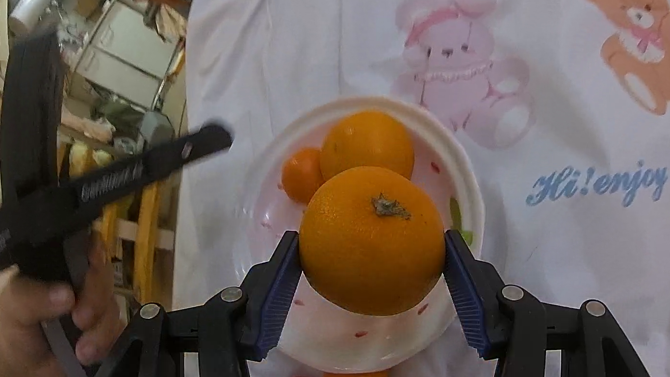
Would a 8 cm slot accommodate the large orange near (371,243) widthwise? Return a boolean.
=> True
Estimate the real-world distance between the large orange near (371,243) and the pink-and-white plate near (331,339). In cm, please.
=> ~12.9 cm.
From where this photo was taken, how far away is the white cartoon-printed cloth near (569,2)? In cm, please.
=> ~16.4 cm.
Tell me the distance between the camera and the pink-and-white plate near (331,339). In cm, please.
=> ~17.8 cm.
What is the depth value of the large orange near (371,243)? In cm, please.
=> ~9.6 cm.
